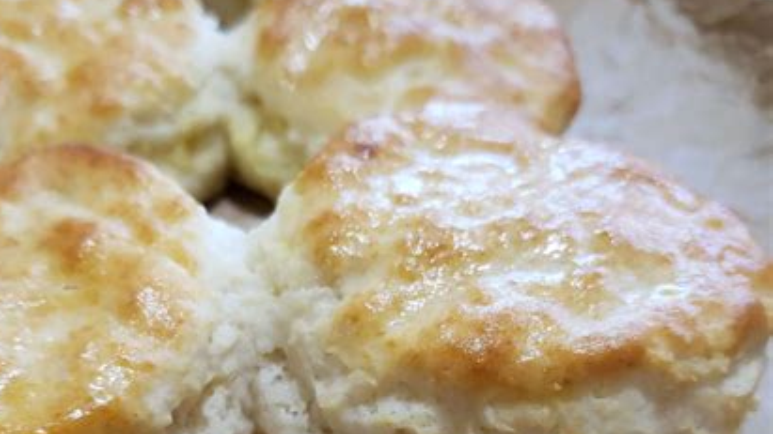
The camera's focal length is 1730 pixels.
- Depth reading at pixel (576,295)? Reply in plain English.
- 30.4 cm or so.
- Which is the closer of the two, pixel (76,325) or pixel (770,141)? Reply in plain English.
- It looks like pixel (76,325) is nearer.
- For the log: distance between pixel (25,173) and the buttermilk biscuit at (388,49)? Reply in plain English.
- Roughly 8.5 cm in a straight line.
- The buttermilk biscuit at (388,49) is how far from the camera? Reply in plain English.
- About 36.9 cm.
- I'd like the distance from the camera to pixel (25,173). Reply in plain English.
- I'd estimate 33.5 cm.
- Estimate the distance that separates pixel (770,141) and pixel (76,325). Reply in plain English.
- Looks like 18.1 cm.
